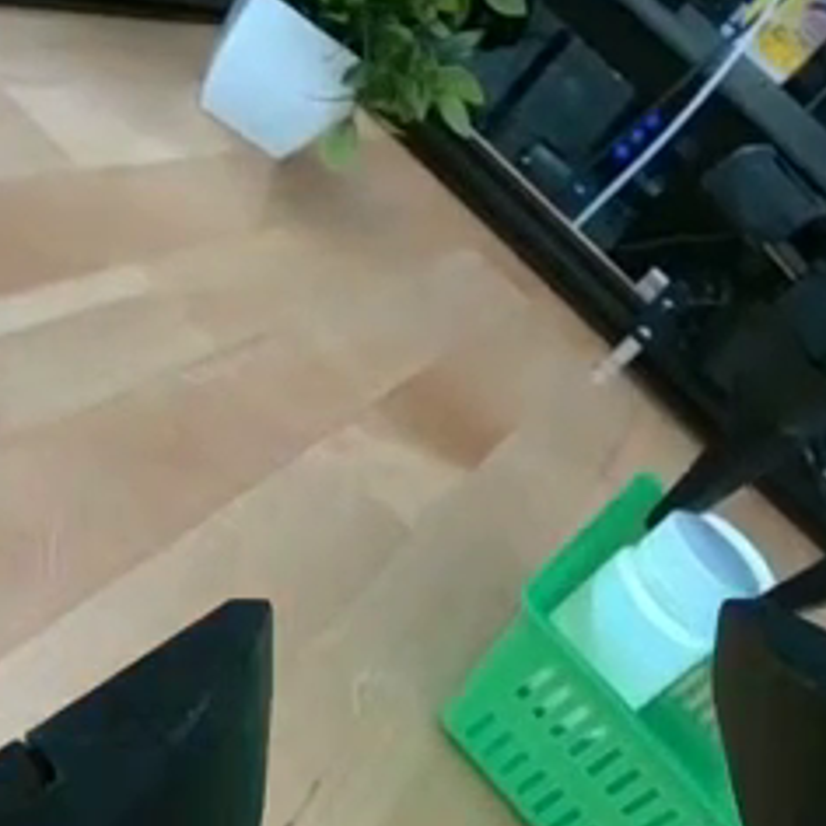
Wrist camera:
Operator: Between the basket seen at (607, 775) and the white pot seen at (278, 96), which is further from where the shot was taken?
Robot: The white pot sits farther back.
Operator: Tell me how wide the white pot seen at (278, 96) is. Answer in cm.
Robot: Roughly 6.9 cm.
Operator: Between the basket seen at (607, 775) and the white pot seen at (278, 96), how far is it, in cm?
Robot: About 37.6 cm apart.
